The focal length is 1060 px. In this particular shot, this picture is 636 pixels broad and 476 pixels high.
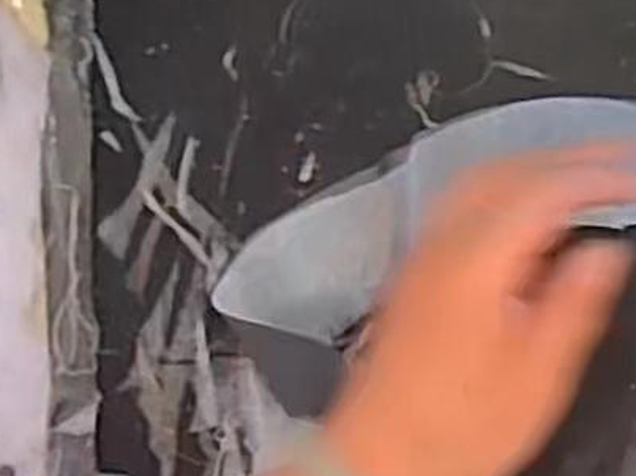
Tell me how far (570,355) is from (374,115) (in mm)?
160

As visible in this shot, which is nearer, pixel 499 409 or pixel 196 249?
pixel 499 409

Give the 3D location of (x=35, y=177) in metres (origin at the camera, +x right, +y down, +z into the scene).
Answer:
(-0.113, -0.023, 0.484)

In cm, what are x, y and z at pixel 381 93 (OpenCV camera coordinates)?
(2.8, -6.0, 45.6)

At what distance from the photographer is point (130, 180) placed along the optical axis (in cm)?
47.5

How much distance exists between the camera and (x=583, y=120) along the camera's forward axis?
16.81 inches

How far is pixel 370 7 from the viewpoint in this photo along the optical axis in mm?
457

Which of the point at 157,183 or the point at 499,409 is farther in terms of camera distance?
the point at 157,183

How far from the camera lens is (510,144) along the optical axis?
16.98 inches

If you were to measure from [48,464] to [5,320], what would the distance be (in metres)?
0.064

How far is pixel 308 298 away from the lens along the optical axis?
448 mm

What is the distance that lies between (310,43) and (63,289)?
14.6 cm

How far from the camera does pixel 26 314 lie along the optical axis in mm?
486

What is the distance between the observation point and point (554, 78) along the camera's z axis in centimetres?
44.5

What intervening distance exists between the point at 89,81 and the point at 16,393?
0.447 feet

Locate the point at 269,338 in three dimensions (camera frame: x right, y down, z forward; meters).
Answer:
(-0.019, 0.043, 0.460)

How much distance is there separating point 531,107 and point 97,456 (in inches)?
9.25

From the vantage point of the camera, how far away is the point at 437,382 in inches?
12.97

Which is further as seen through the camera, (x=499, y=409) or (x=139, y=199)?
(x=139, y=199)

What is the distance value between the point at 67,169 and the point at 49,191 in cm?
1.2

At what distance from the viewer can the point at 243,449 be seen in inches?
18.30
